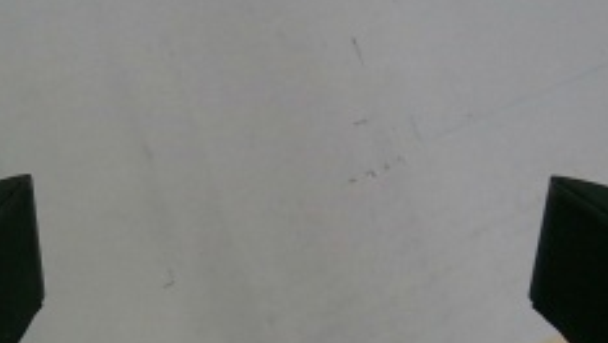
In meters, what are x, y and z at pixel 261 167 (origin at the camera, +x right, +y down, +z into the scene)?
(-0.023, -0.002, 0.290)

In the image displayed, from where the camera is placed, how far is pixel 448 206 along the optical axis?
1.028 feet

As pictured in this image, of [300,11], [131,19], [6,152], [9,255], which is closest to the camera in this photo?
[9,255]

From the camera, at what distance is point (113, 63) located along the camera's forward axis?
0.910 ft

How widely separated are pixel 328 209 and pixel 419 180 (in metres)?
0.053

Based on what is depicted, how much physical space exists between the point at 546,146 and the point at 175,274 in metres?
0.216

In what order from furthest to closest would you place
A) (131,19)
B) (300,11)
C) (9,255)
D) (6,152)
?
(300,11) > (131,19) > (6,152) > (9,255)

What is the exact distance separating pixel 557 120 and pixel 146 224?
23.5 cm

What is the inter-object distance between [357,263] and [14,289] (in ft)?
0.747

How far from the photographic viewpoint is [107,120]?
10.75 inches

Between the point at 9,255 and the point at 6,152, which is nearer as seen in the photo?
the point at 9,255

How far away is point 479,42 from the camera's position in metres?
0.331

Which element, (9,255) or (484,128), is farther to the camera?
(484,128)

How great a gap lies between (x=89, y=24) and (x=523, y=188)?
0.248 metres

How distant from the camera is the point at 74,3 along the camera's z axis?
0.906 feet

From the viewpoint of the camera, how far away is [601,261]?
0.087 metres

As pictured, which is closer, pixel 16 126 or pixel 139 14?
pixel 16 126

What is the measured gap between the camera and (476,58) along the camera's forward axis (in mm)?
329

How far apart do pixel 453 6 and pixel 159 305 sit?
229 mm

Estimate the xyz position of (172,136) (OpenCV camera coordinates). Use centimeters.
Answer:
(-6.7, -1.8, 28.1)

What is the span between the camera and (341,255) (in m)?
0.295

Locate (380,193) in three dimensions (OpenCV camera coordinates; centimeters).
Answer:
(3.9, 1.2, 30.5)

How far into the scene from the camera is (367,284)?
29.7cm
